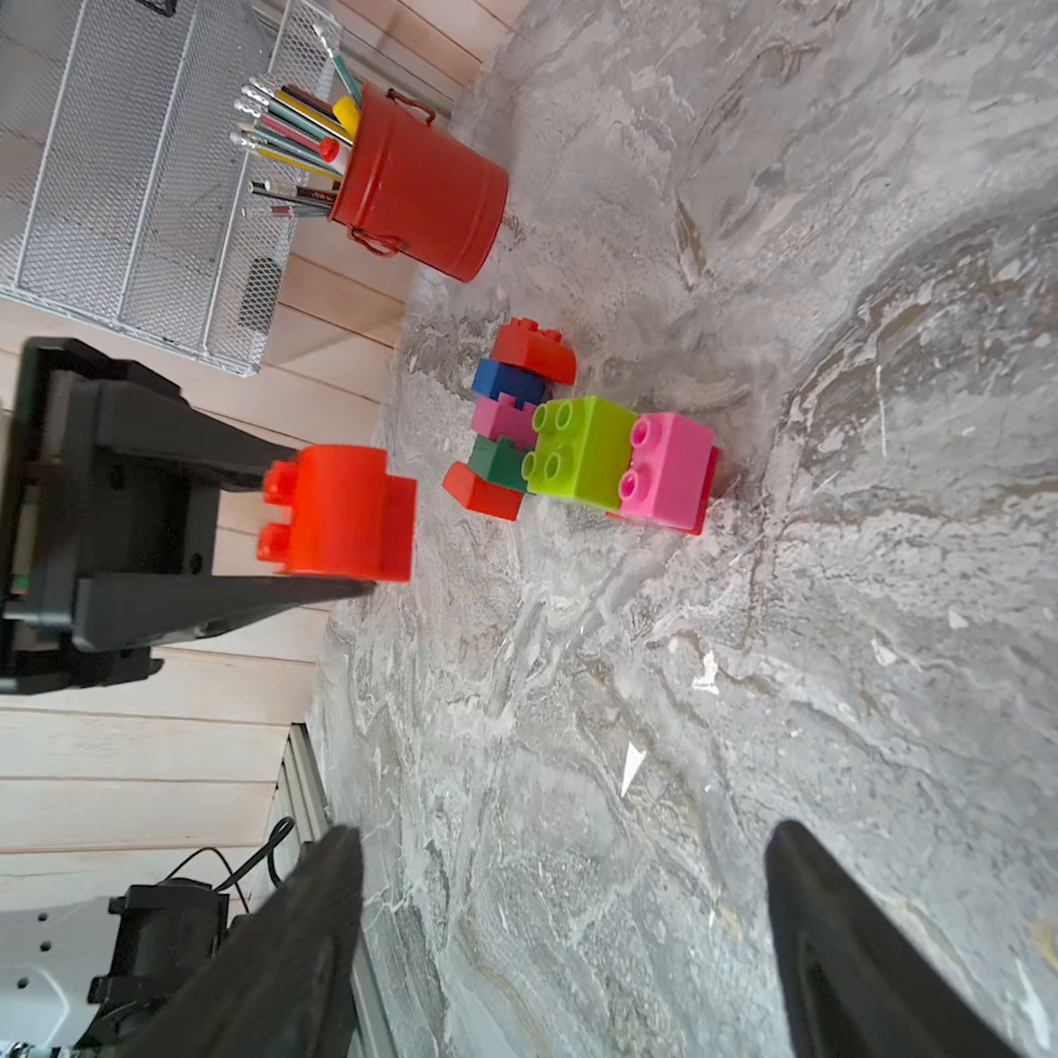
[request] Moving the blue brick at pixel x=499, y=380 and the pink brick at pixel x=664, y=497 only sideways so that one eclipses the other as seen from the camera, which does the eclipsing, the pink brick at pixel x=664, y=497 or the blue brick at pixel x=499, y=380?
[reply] The pink brick.
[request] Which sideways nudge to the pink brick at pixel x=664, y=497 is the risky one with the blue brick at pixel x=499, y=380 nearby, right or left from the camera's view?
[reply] Left.
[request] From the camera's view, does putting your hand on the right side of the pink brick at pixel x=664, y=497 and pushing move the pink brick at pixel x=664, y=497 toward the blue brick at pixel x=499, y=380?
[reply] Yes.
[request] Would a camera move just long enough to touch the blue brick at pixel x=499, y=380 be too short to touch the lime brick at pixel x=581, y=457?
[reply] No.
